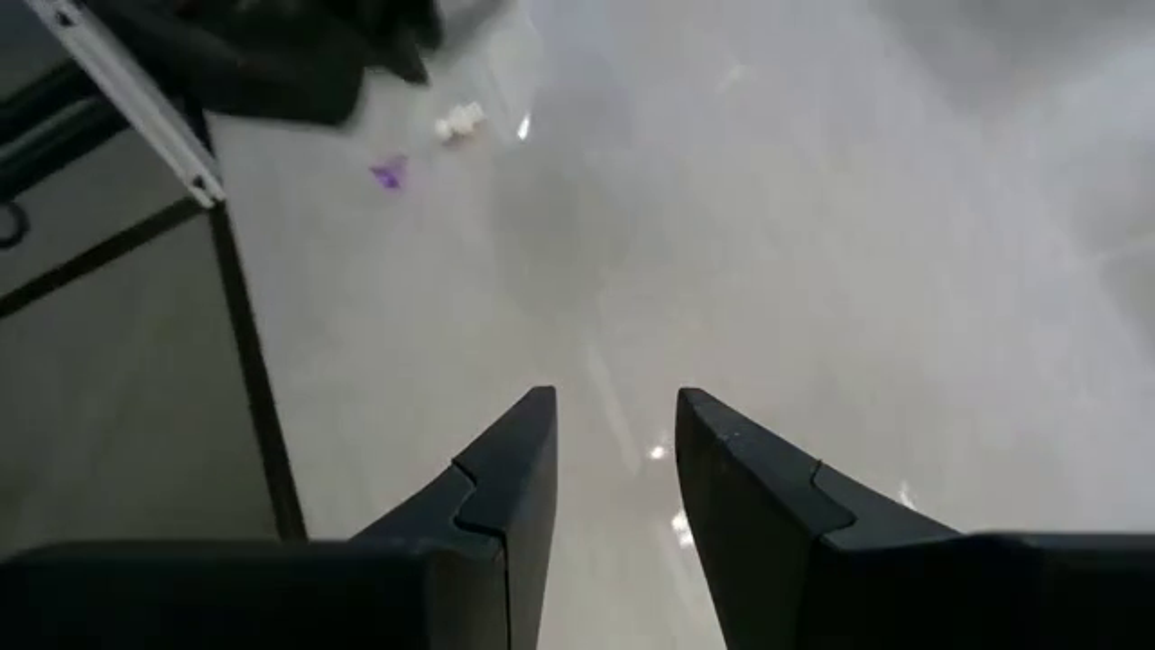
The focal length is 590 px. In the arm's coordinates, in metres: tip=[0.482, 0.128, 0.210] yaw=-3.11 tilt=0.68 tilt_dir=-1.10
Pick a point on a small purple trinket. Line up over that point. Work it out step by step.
Small purple trinket: at (388, 174)
Going straight down, the gripper lands at: (723, 452)
Offset right in the picture: about -0.201 m
Offset up in the picture: about 0.179 m
Picture right, in the arm's axes = (cos(yaw), sin(yaw)) = (cos(-3.11), sin(-3.11)) = (-1.000, -0.032)
Picture up, in the arm's axes = (-sin(yaw), cos(yaw)) = (0.032, -1.000)
Move = offset right * picture right + offset up * picture up = -0.201 * (-1.000, -0.032) + 0.179 * (0.032, -1.000) = (0.207, -0.173) m
Goal = tip + move = (0.482, 0.128) + (0.207, -0.173) = (0.689, -0.045) m
Distance to move = sqrt(0.207^2 + (-0.173)^2) = 0.270 m
Lined up before the move (within 0.02 m)? 0.270 >= 0.02, so no
